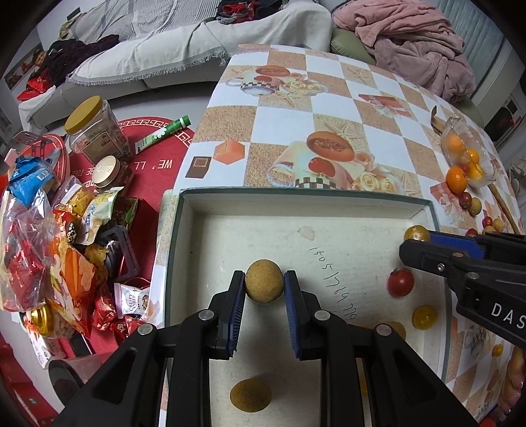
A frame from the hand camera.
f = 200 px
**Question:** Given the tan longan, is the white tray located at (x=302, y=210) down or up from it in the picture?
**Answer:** up

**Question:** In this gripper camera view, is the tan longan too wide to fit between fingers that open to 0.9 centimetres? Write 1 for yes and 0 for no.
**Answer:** 1

